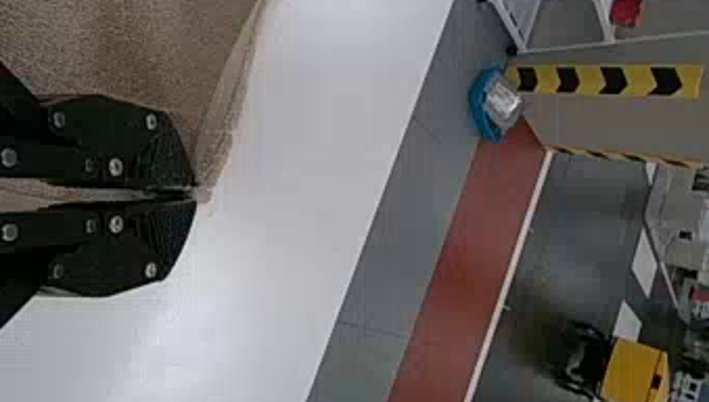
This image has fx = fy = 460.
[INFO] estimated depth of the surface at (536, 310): 331 cm
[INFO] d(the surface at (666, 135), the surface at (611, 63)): 48 cm
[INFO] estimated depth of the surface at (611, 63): 192 cm
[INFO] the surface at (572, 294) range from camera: 390 cm
